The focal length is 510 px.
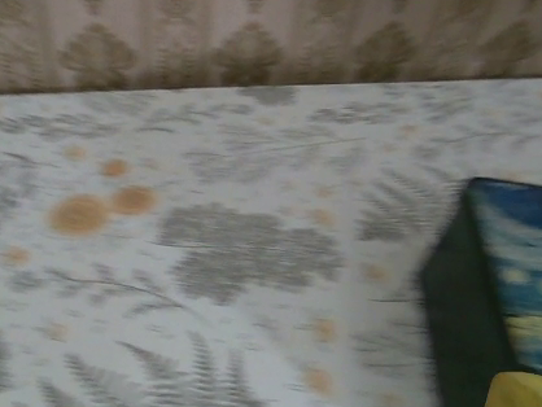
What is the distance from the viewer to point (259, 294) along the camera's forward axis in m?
0.331

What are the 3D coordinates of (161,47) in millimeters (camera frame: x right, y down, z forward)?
(-102, -144, 462)

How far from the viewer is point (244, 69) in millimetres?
501

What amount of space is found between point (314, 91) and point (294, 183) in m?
0.137

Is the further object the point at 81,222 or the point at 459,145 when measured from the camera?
the point at 459,145

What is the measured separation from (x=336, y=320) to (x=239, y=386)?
0.258 feet

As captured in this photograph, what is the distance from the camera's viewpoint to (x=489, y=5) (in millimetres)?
520

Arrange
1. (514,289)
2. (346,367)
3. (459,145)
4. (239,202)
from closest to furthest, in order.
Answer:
(514,289) → (346,367) → (239,202) → (459,145)

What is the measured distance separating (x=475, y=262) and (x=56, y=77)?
38.7cm

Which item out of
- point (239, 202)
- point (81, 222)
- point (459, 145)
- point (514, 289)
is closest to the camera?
point (514, 289)

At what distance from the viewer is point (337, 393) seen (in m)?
0.291

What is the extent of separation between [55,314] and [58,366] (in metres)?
0.035

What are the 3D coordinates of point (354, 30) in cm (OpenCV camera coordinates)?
(7.9, -16.7, 50.2)

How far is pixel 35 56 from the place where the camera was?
43.7cm

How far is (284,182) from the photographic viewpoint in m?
0.410

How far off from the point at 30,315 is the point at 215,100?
26.2cm

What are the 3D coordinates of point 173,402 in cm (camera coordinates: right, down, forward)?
(-5.4, 11.0, 27.2)

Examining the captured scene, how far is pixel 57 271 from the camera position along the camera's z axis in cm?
31.9

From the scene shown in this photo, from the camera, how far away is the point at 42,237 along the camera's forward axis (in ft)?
1.102

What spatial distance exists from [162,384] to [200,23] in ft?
1.047

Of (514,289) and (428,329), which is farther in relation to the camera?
(428,329)

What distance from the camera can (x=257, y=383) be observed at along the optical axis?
0.946 feet

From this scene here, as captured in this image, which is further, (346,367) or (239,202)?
(239,202)
